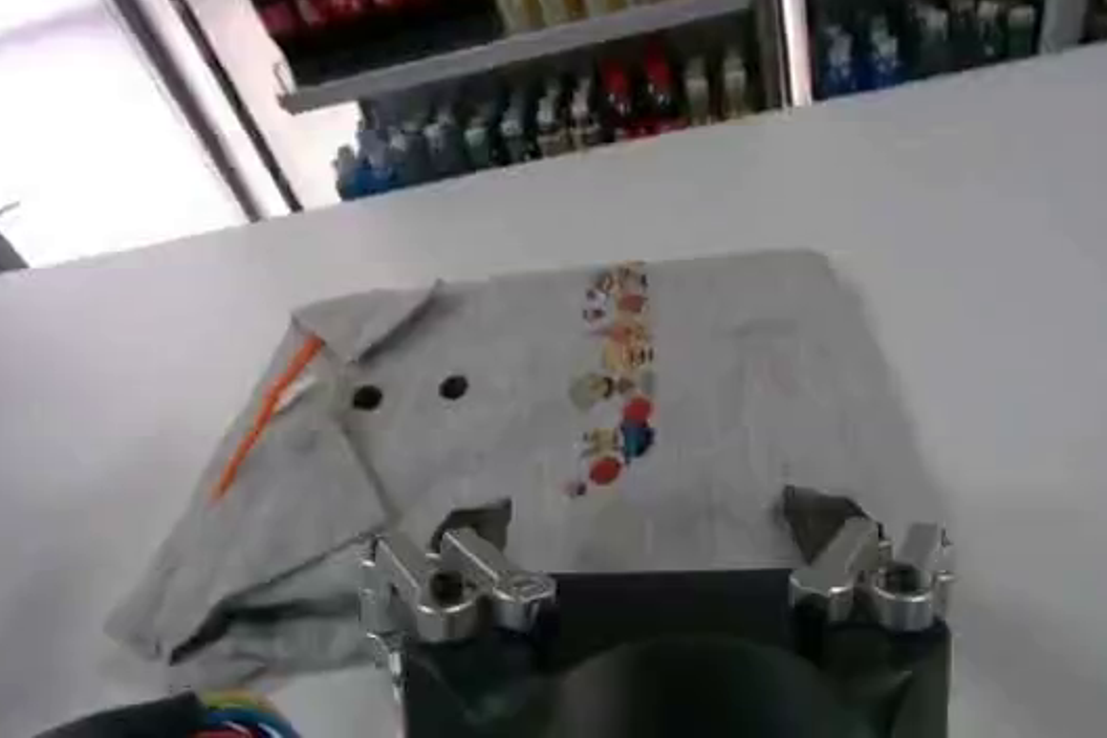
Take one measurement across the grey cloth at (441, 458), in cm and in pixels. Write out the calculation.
Physical span ≈ 32.3 cm
Edge pixels: (184, 516), (879, 361)
Span in pixels = √((879 − 184)² + (516 − 361)²) = 712 px
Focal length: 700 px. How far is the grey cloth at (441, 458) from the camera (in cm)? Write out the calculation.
Depth = focal length × physical span ÷ span in pixels = 700 × 32.3 ÷ 712 = 31.8 cm
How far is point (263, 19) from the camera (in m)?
1.24
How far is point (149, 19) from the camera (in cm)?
185.0
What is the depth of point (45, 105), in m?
2.06
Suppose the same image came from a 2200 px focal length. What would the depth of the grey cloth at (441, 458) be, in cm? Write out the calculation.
Depth = focal length × physical span ÷ span in pixels = 2200 × 32.3 ÷ 712 = 99.8 cm
